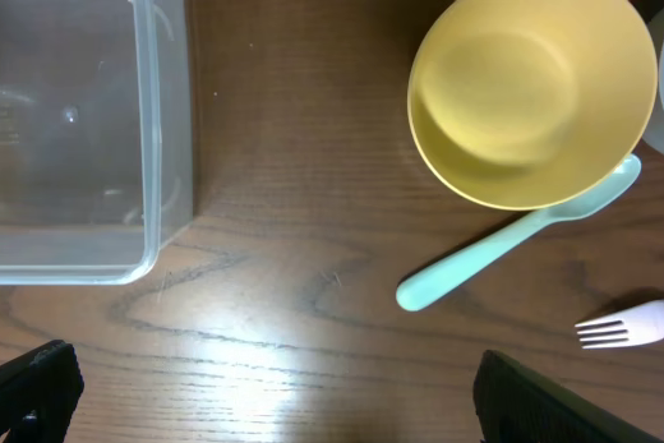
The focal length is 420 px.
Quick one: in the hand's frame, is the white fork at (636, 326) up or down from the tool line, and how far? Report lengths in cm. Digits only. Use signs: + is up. -9.1
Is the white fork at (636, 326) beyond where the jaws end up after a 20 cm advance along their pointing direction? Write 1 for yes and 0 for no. 0
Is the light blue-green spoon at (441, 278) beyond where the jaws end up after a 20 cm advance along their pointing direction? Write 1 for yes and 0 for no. 0
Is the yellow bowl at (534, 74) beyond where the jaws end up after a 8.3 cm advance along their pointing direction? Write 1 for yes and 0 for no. 1
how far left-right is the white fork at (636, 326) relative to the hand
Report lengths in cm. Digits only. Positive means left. -22.7
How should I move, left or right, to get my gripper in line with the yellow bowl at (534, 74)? right
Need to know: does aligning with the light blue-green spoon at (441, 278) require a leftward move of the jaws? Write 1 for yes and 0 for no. 0
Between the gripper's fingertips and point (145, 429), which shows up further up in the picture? the gripper's fingertips
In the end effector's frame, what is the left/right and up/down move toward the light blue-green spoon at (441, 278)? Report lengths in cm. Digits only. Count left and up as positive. (-11.0, -7.1)
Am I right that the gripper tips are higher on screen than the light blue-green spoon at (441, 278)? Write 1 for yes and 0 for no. 0
